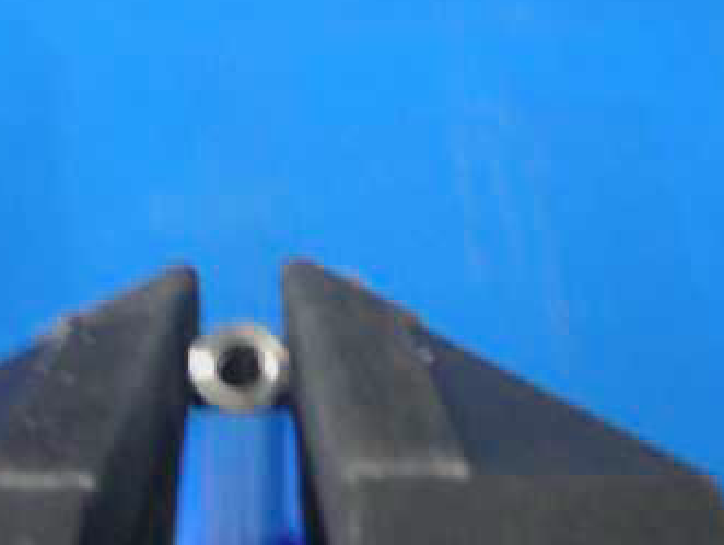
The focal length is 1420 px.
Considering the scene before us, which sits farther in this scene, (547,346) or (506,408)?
(547,346)

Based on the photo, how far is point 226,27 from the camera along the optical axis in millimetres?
283

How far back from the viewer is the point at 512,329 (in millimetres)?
260

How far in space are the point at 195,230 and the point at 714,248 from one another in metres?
0.096

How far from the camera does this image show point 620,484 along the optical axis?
97 mm

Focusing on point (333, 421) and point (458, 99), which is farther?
point (458, 99)

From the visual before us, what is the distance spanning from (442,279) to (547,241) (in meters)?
0.021

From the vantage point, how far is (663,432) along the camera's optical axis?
0.253 meters

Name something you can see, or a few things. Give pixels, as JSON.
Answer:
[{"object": "shaft", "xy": [239, 368]}]

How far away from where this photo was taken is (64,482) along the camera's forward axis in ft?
0.326

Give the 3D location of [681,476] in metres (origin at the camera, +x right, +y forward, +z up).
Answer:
(0.021, 0.098, -0.014)

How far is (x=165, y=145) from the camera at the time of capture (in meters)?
0.270

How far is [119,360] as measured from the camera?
12.3 cm

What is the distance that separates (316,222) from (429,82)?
0.039 meters

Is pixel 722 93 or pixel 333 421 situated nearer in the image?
pixel 333 421

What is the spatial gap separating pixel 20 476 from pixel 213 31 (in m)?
0.195

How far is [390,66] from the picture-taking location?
11.11 inches

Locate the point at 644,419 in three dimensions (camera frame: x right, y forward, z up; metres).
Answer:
(0.049, 0.254, -0.026)
